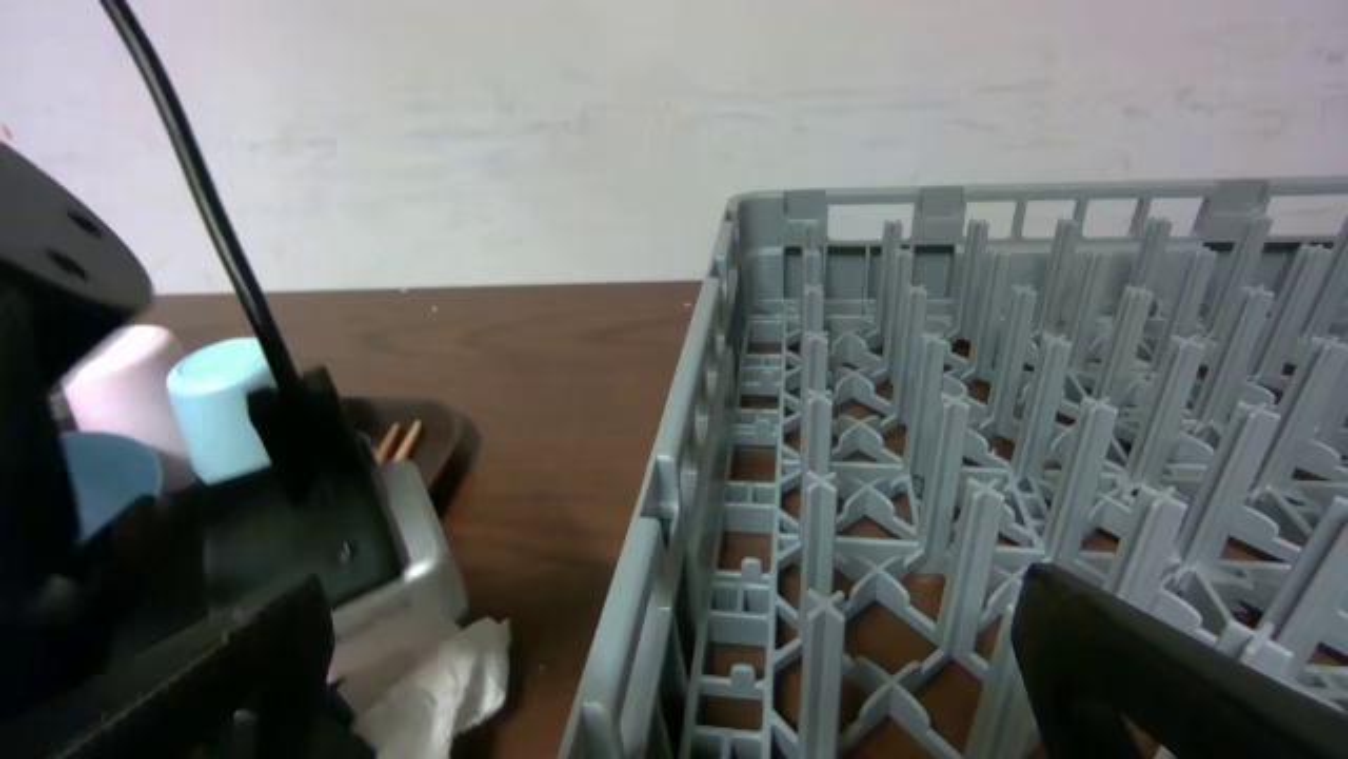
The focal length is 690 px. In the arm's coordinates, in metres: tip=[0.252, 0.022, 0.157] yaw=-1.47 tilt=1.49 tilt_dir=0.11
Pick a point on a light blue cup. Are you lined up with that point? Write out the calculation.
Light blue cup: at (222, 372)
Spot straight below the gripper: below the image
Offset right in the image ≈ -0.236 m
Offset up in the image ≈ 0.233 m
Image right, in the arm's axes = (cos(yaw), sin(yaw)) = (cos(-1.47), sin(-1.47)) = (0.101, -0.995)
Image up, in the arm's axes = (-sin(yaw), cos(yaw)) = (0.995, 0.101)
Move = offset right × image right + offset up × image up = -0.236 × (0.101, -0.995) + 0.233 × (0.995, 0.101) = (0.208, 0.258) m
Target = tip + move = (0.252, 0.022) + (0.208, 0.258) = (0.460, 0.280) m
Length of the move = √(0.208² + 0.258²) = 0.331 m
Lined up (within 0.02 m)? 0.331 ≥ 0.02, so no
